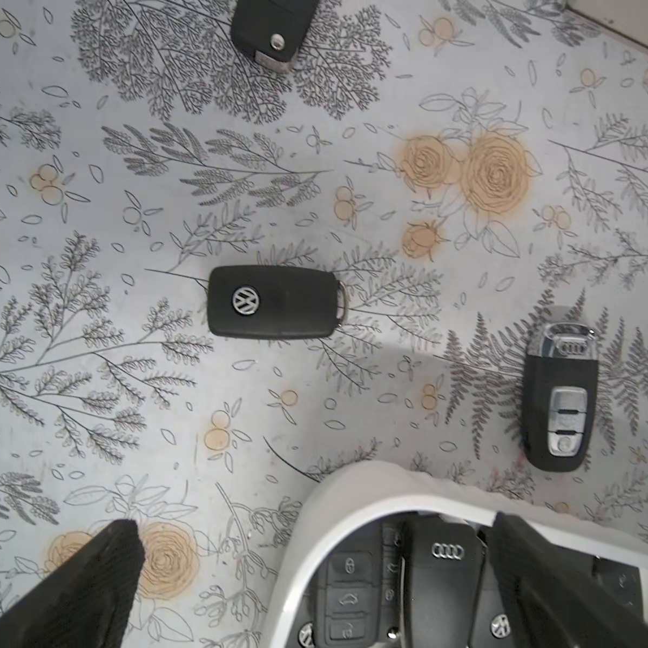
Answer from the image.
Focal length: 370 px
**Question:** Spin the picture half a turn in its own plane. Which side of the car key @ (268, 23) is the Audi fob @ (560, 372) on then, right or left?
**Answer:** left

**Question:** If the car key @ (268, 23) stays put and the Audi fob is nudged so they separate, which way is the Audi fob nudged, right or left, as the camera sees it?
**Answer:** right

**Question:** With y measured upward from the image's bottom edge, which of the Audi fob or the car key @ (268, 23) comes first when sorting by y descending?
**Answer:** the car key

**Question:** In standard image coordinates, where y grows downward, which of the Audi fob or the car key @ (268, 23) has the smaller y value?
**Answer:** the car key

